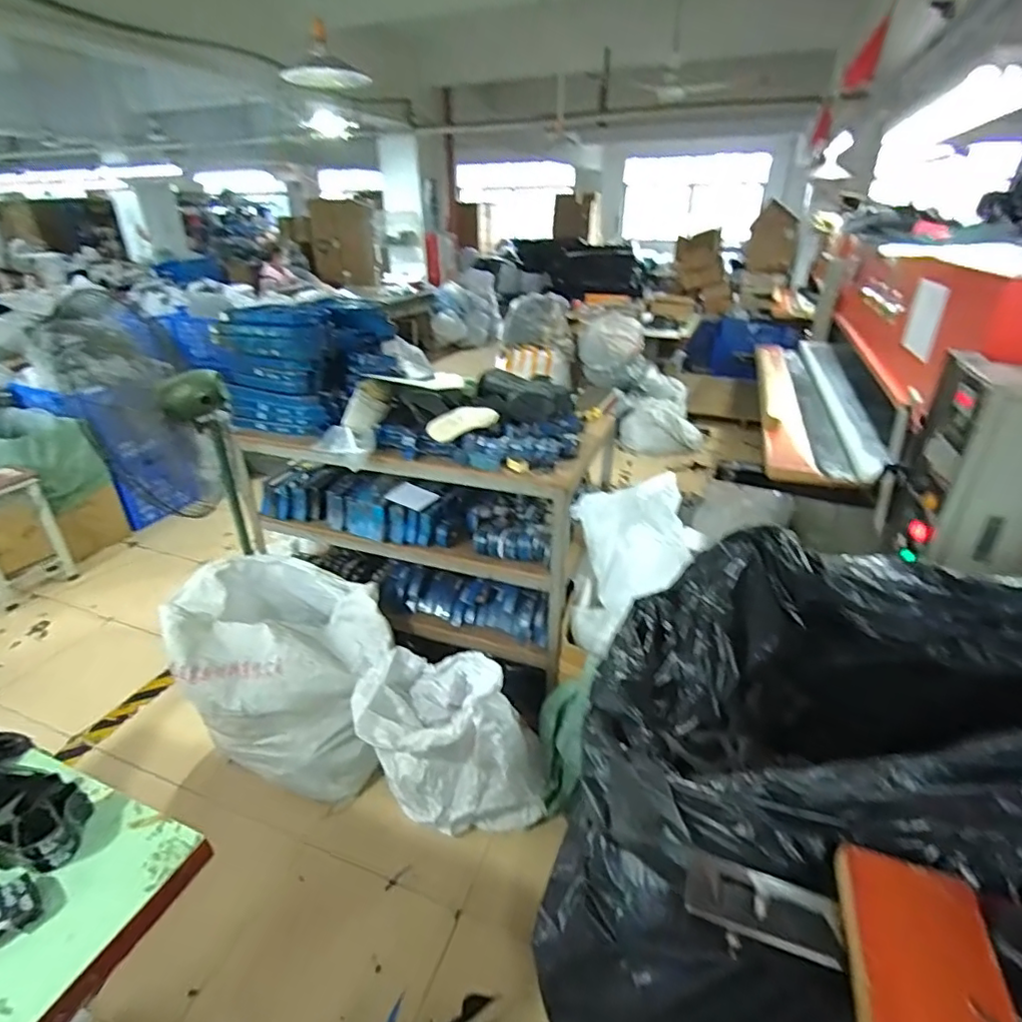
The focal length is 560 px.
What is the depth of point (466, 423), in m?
1.611
